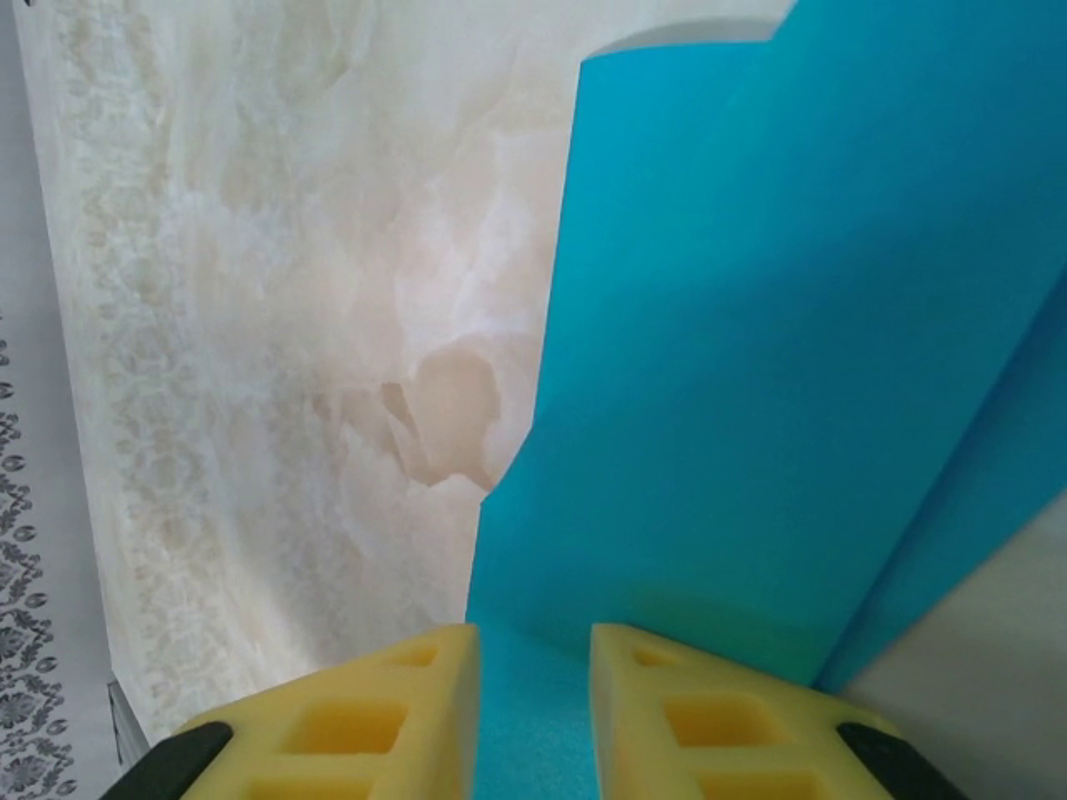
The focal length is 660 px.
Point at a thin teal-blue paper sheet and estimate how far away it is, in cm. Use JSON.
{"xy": [812, 250], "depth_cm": 6.7}
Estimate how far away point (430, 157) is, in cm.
11.4
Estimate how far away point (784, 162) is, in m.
0.07
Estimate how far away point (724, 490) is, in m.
0.08
